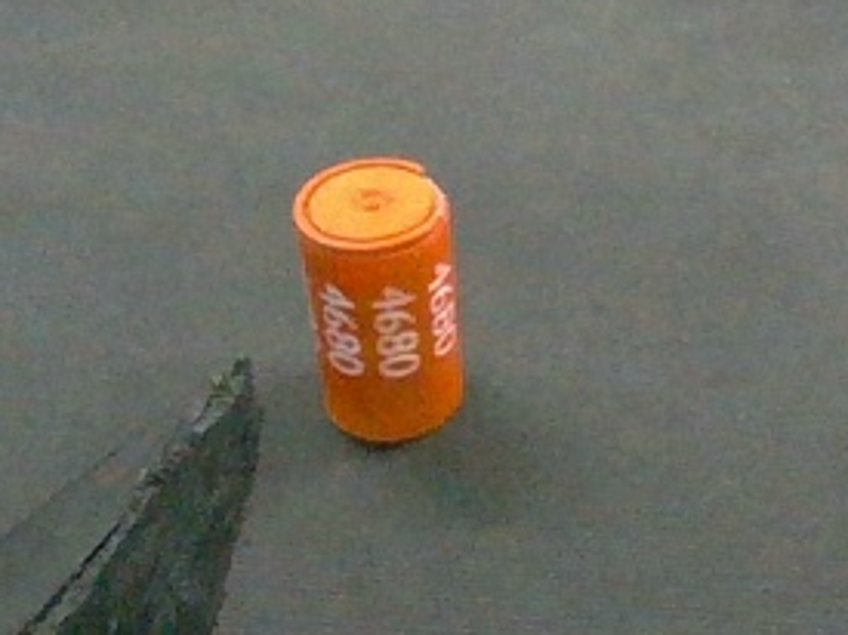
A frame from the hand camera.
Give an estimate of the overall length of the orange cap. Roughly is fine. around 9 centimeters
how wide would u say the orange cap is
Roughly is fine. around 4 centimeters
